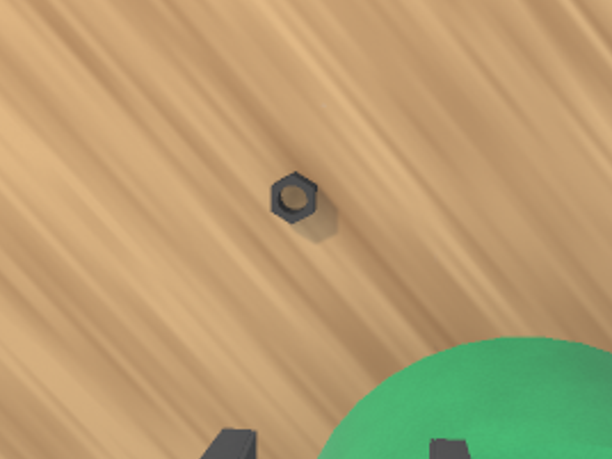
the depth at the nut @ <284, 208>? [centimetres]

17.9 cm from the camera.

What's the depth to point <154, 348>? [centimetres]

19.5 cm from the camera.

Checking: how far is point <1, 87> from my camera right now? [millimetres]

I'd estimate 184 mm.

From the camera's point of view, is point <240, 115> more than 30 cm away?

nope

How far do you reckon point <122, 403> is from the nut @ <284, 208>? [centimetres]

About 6.3 cm, straight-line.

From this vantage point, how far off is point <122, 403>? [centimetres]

Maybe 20.0 cm.

